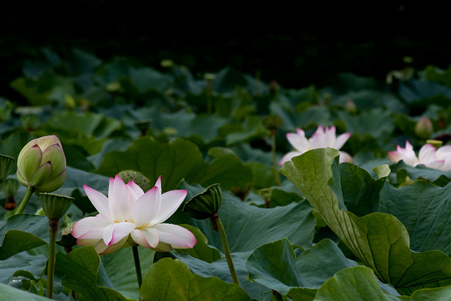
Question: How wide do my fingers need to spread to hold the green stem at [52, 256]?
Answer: 1cm

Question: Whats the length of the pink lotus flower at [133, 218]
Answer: 19cm

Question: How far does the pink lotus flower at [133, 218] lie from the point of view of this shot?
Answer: 132cm

